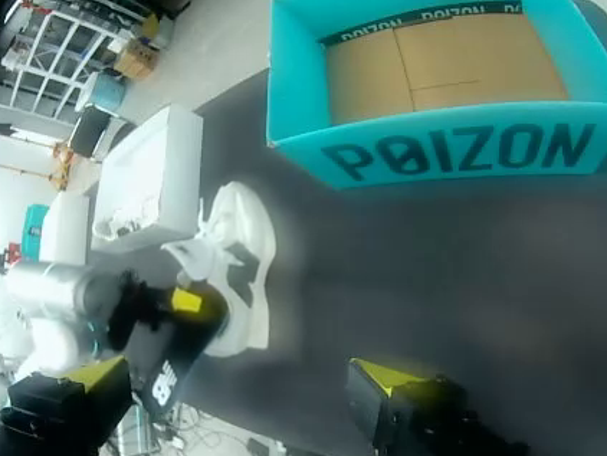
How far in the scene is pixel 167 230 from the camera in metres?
0.565

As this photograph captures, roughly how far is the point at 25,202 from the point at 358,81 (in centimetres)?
461.0

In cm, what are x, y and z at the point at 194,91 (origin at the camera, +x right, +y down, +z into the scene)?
(-79.6, -108.8, 209.6)

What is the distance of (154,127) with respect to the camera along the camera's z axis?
644mm

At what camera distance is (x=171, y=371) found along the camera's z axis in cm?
33.1

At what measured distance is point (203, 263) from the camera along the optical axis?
39.8 cm

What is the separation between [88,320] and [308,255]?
1.162ft

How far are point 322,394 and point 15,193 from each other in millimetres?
4669

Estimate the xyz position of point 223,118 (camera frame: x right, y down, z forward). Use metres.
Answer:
(-0.168, -0.245, 0.626)

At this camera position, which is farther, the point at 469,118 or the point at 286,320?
the point at 286,320

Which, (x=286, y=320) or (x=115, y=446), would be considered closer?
(x=286, y=320)

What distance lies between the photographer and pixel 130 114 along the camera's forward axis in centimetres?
273.8

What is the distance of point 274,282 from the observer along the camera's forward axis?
479 millimetres

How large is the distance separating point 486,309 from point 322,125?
0.337 m

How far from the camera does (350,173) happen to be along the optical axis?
15.09 inches

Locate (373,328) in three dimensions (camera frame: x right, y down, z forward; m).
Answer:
(0.096, 0.130, 0.382)

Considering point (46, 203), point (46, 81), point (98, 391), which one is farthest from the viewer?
point (46, 203)

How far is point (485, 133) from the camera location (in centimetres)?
24.3

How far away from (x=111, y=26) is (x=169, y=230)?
10.503ft

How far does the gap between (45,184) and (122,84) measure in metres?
1.921

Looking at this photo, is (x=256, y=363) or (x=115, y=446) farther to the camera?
(x=115, y=446)

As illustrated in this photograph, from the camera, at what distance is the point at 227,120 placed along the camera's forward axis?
0.619m

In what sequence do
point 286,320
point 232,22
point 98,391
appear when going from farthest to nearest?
point 232,22
point 286,320
point 98,391
